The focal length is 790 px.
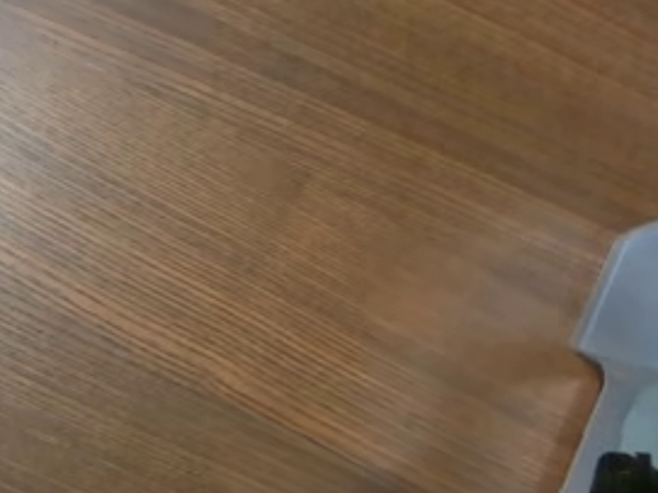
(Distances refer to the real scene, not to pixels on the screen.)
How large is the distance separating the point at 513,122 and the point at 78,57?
19.4cm

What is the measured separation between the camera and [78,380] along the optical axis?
0.309m

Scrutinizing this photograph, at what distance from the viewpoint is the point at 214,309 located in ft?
1.066

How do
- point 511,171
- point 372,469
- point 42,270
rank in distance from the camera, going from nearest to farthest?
point 42,270 → point 372,469 → point 511,171

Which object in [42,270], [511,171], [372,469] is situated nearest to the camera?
[42,270]

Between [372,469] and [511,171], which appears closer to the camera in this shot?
[372,469]

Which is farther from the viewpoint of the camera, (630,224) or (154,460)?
(630,224)

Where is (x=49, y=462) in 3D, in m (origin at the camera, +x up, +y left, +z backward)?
(-0.086, 0.111, -0.303)

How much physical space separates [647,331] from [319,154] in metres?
0.159

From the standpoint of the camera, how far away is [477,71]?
36.4 cm

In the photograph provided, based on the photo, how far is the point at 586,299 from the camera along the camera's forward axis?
14.43 inches

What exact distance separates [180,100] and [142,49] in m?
0.028

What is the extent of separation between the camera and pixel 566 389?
36.0 centimetres

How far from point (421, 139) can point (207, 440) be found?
15.8cm

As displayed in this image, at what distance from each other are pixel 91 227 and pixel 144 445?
0.299ft

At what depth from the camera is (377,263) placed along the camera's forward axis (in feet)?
1.130

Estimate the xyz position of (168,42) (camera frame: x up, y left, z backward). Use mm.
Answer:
(88, 69, -330)

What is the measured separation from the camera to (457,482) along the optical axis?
1.130 feet

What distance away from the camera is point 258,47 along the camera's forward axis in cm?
34.0

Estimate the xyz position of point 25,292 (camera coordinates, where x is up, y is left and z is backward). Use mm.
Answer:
(-19, 123, -306)

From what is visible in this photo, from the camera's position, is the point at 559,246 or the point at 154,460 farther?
the point at 559,246

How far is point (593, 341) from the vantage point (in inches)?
14.29

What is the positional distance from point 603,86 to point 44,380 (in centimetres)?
27.9
